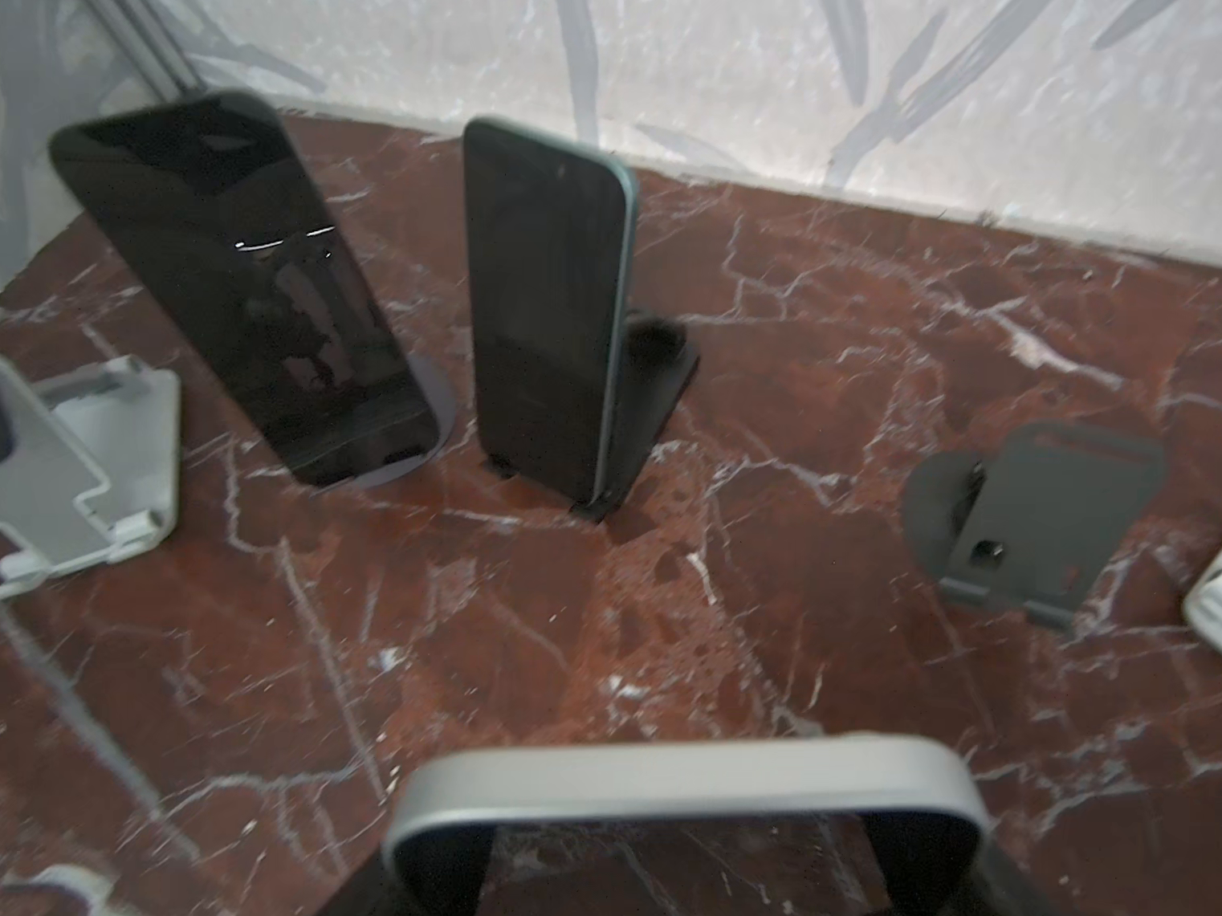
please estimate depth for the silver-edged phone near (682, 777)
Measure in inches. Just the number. 2.4
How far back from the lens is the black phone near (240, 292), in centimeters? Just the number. 21.5
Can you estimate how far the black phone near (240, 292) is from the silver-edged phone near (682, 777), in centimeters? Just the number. 25.4
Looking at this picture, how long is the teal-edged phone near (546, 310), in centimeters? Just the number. 14.4
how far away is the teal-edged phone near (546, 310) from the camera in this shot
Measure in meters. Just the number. 0.220
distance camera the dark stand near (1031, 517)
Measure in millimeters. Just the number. 222
